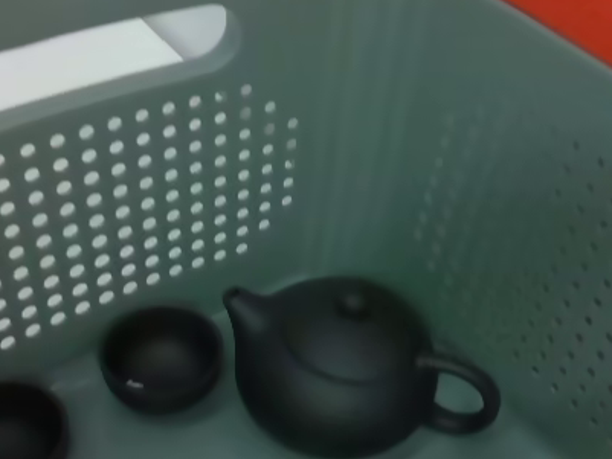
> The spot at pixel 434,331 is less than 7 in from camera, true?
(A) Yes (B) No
B
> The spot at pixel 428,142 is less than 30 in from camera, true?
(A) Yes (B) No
A
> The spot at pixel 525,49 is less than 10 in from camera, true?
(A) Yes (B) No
B
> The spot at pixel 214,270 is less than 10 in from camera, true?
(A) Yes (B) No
B
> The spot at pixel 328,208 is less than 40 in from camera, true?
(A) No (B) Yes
B
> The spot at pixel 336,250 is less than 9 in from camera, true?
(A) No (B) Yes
A
